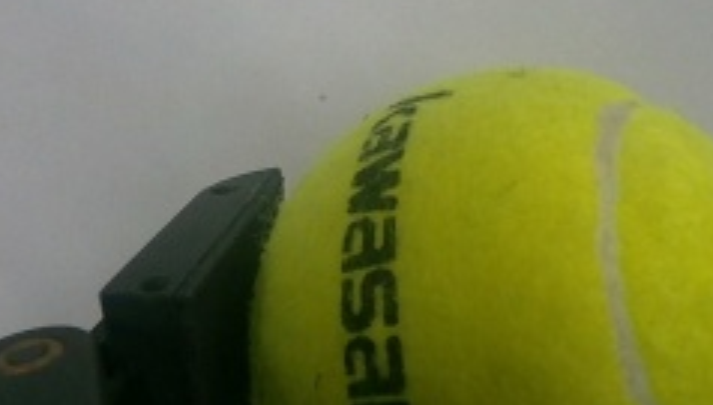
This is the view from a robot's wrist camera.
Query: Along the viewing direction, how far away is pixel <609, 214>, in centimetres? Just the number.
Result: 6.0
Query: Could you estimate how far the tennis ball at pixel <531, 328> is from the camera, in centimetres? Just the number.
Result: 5.8
